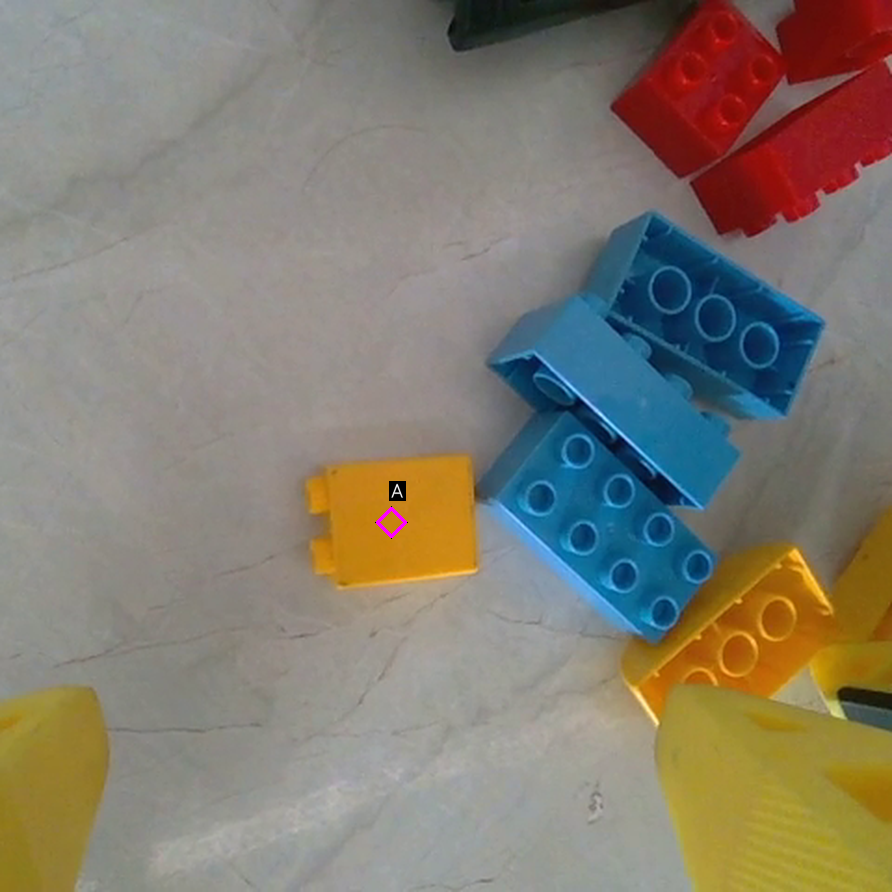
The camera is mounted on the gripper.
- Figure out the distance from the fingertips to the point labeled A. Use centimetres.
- 9.6 centimetres
